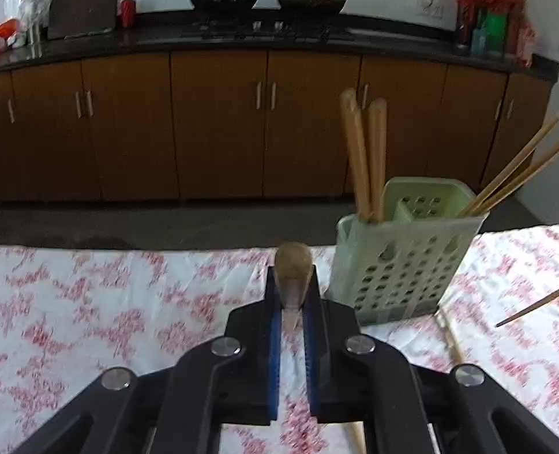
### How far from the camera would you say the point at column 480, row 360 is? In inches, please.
About 12.2 inches from the camera.

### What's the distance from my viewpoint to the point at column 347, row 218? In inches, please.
Roughly 12.7 inches.

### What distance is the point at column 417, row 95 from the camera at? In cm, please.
I'd say 135.4 centimetres.

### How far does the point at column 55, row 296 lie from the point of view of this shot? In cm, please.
The camera is 34.5 centimetres from the point at column 55, row 296.

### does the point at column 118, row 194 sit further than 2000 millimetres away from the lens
Nope.

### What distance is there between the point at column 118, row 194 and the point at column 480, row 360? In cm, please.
roughly 151.6 centimetres

